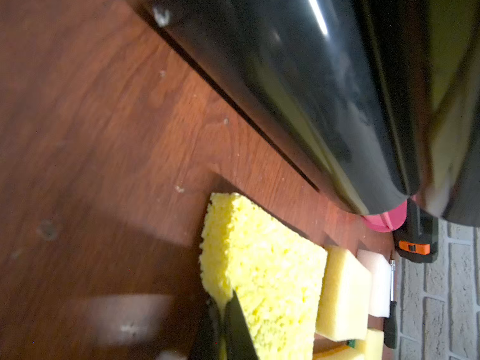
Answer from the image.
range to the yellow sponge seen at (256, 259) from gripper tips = 2 centimeters
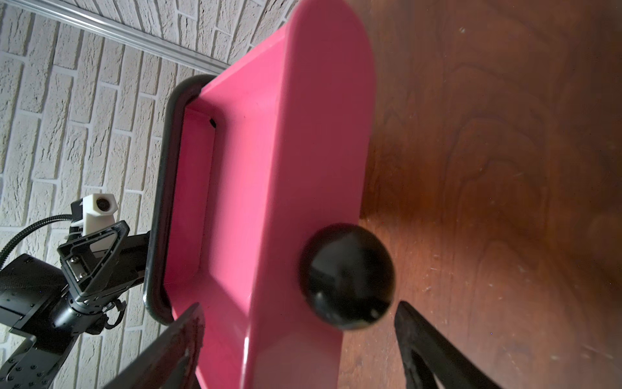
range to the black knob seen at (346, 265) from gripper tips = 5 centimeters
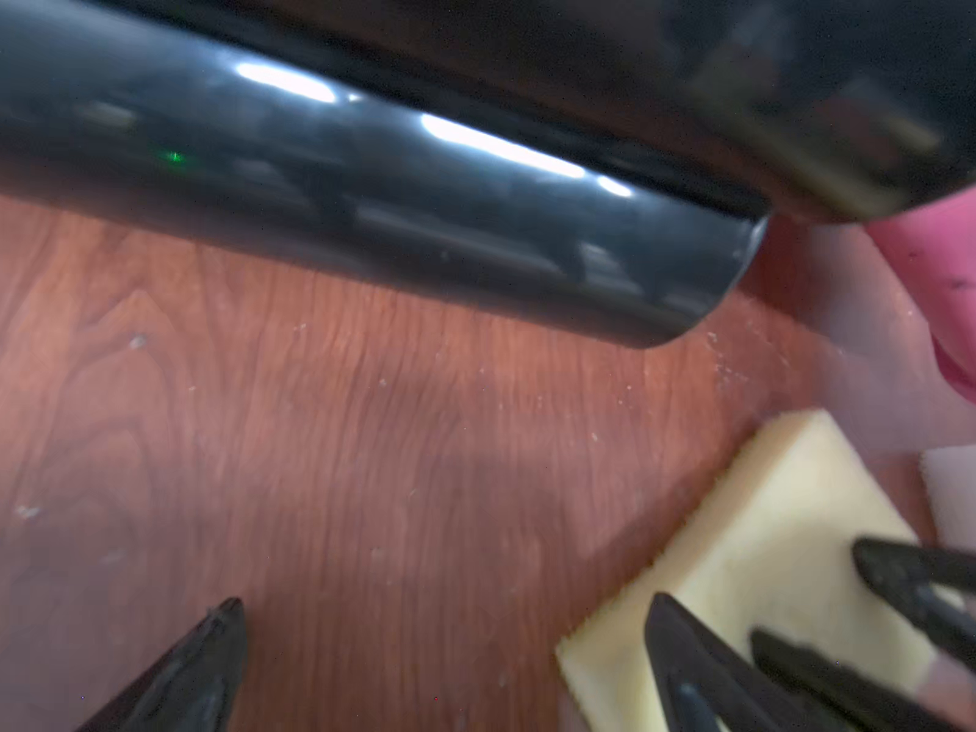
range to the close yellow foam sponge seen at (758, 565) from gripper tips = 9 centimeters
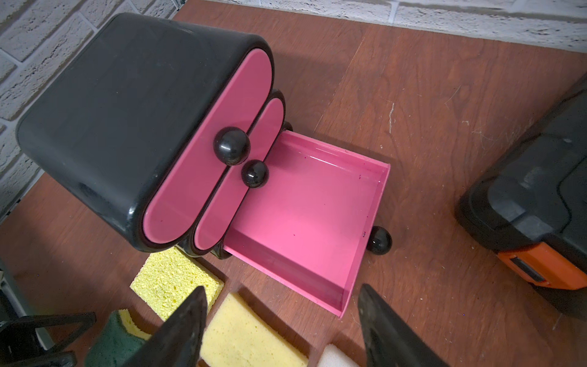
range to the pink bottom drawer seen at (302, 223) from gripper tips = 19 centimeters
